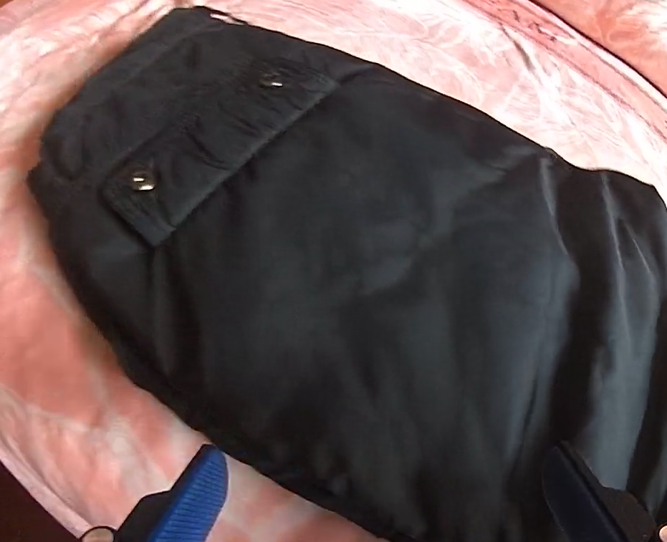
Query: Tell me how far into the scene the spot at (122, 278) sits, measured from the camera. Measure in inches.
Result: 6.2 in
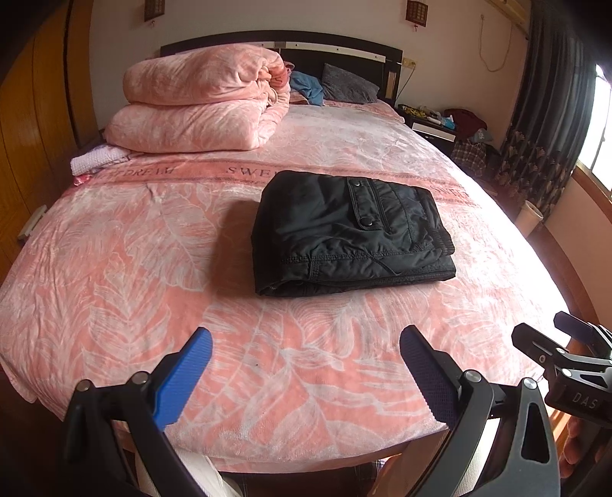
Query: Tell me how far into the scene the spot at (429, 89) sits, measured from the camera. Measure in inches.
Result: 56.0 in
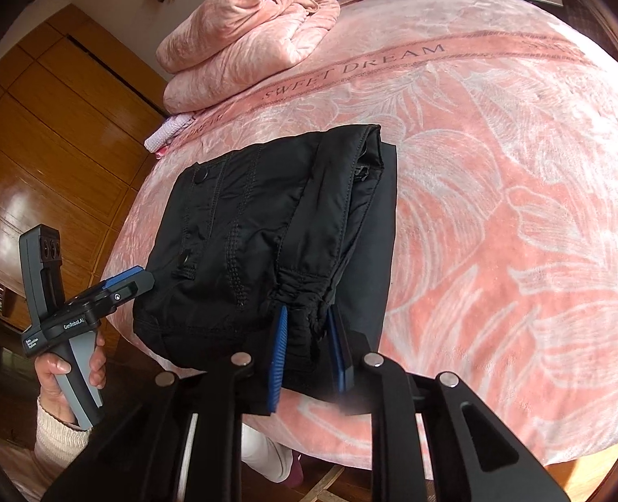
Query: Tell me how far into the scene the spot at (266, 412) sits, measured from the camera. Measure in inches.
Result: 2.5 in
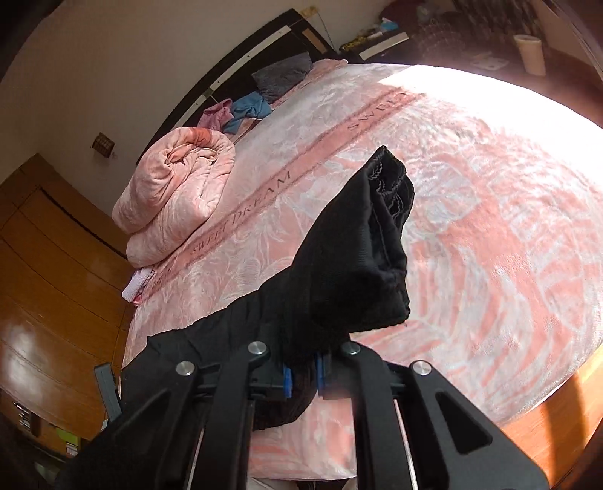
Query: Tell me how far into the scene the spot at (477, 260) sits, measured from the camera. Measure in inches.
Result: 7.0 in
